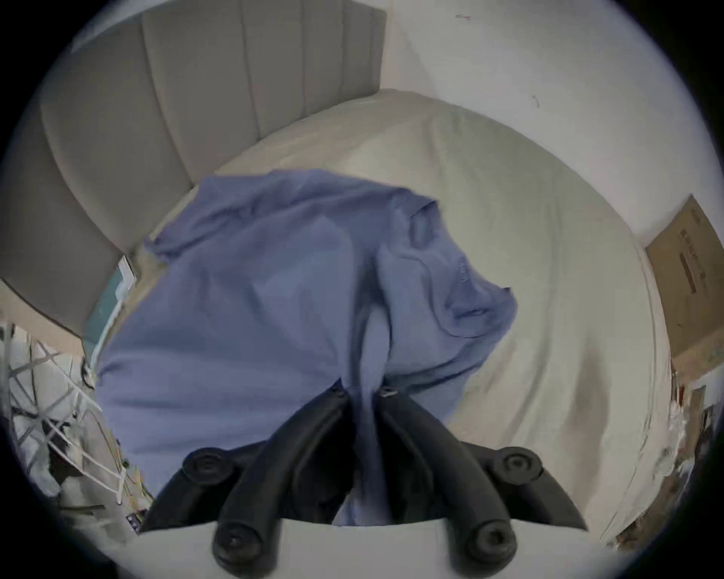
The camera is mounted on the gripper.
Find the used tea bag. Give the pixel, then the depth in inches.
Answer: I'd need a view that shows the used tea bag, and this one doesn't.
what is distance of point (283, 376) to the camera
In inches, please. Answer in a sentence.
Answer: The image puts point (283, 376) at a depth of 5.6 inches.
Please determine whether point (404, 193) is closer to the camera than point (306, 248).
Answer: no
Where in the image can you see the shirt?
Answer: (253, 313)
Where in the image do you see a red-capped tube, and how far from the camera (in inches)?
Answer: I'd need a view that shows the red-capped tube, and this one doesn't.
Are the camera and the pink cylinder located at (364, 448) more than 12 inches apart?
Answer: This image doesn't seem to have a pink cylinder in it.
